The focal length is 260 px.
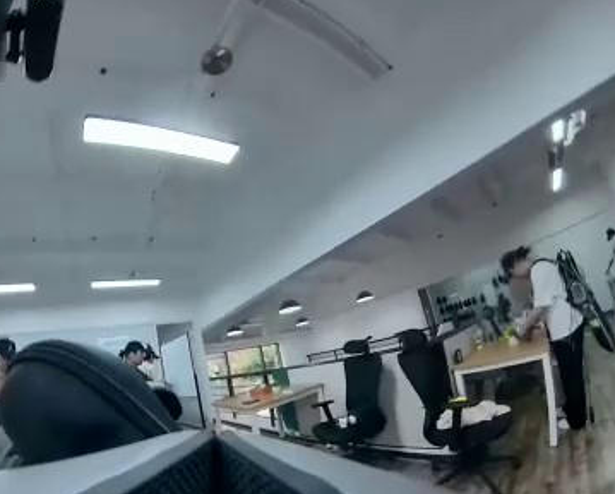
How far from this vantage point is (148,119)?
2.26 meters

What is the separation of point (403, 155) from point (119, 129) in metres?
2.28

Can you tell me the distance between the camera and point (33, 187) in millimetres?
2079

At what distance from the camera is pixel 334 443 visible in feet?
5.72

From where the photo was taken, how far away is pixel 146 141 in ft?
5.31

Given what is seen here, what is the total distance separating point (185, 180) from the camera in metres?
3.27

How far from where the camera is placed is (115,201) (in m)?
3.00

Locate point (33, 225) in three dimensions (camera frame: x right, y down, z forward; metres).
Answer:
(-3.915, -0.578, 2.489)

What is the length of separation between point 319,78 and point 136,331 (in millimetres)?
5069

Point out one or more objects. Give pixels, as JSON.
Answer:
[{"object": "case", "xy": [77, 393]}]

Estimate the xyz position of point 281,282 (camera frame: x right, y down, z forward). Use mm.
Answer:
(-340, 473, 3550)

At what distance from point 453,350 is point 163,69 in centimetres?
343.2

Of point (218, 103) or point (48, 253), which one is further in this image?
point (48, 253)

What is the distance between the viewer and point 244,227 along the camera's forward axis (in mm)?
4149

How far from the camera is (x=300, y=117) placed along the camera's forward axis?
3015mm

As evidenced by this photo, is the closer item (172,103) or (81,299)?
(172,103)

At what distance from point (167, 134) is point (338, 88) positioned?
75.56 inches

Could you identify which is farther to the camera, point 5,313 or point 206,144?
point 5,313
